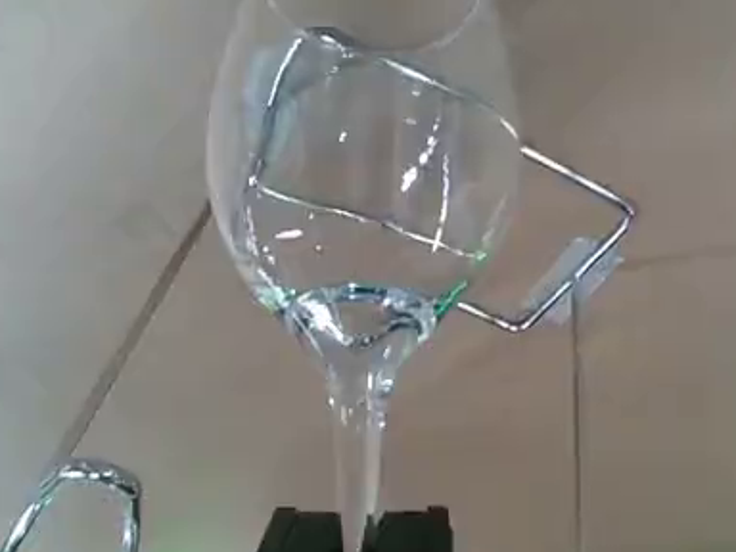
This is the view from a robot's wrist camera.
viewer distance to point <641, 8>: 31.9 centimeters
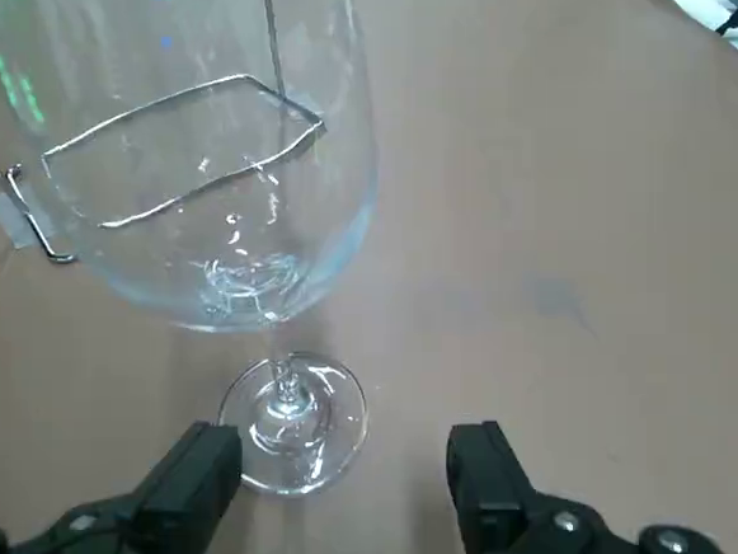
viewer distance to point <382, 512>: 20.0 centimeters
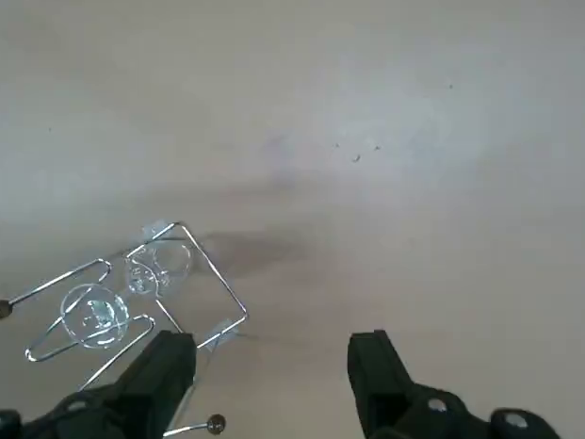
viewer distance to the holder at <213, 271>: 60.7 centimeters
